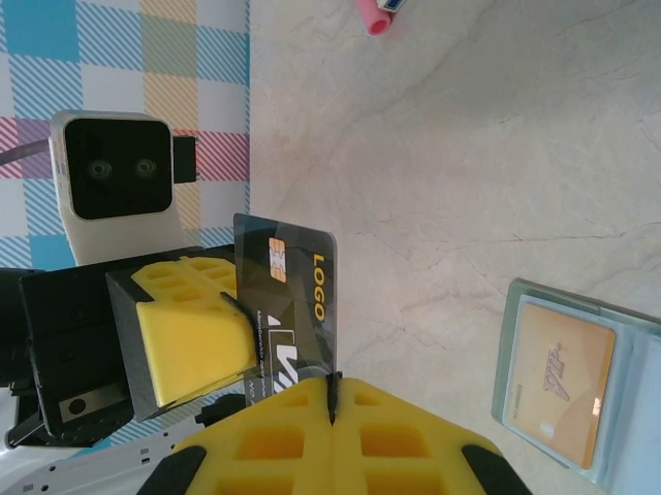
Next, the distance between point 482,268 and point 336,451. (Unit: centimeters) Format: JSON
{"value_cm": 26.0}
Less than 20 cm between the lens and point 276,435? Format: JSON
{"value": true}
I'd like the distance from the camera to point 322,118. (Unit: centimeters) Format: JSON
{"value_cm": 47.9}
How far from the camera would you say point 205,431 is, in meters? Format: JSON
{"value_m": 0.067}
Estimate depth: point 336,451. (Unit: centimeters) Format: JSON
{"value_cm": 6.2}
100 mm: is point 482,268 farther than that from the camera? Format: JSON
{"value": true}
